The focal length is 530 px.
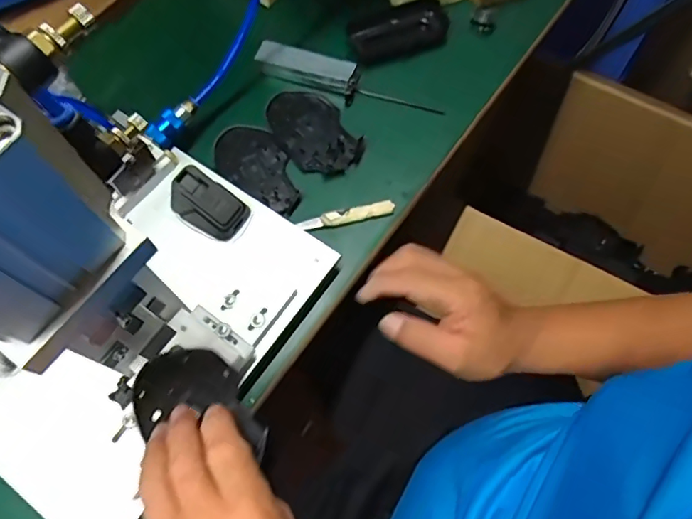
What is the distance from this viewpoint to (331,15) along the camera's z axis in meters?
0.623

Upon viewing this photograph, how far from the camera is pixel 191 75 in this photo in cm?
69.3

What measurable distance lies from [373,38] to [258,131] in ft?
0.591

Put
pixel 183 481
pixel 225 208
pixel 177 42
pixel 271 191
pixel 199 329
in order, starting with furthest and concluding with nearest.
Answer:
pixel 177 42, pixel 271 191, pixel 225 208, pixel 199 329, pixel 183 481

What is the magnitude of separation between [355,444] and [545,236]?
0.589 metres

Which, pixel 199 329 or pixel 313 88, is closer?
pixel 199 329

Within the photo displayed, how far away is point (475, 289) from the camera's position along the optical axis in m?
0.419

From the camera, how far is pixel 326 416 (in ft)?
2.454

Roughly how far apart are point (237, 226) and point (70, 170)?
296 millimetres

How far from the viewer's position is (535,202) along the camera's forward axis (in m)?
1.117

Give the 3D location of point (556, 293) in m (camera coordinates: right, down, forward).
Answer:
(0.289, 0.046, 0.727)

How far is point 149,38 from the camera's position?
668mm

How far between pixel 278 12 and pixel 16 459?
534 millimetres

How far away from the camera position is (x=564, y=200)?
3.557 ft

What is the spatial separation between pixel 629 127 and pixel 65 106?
933 mm

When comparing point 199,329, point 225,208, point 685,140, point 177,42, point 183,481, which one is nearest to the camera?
point 183,481

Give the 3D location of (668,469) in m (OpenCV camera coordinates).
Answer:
(0.153, 0.099, 0.250)

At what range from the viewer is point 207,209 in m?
0.471

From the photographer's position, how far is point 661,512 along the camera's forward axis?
236 millimetres

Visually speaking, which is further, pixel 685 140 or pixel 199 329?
pixel 685 140

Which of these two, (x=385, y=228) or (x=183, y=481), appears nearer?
(x=183, y=481)

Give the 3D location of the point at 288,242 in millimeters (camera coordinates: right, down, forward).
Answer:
(-53, -16, 484)

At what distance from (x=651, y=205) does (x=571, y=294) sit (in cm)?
43.4
